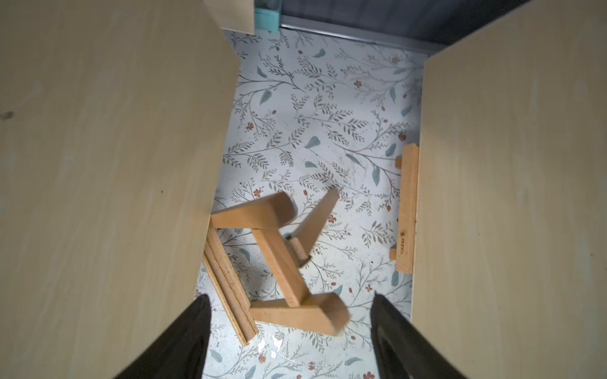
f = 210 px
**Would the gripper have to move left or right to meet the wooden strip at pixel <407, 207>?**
Right

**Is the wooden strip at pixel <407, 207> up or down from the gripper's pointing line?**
Down

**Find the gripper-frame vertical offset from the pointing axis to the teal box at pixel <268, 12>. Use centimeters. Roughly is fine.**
Up by 18 cm

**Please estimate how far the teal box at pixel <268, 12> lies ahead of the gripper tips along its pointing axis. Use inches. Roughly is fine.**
16 in

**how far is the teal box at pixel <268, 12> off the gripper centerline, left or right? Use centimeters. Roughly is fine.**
Left by 5 cm

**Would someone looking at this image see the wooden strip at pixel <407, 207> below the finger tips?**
No

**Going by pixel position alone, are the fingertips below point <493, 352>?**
No

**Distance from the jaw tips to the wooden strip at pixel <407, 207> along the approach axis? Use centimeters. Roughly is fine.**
24 cm

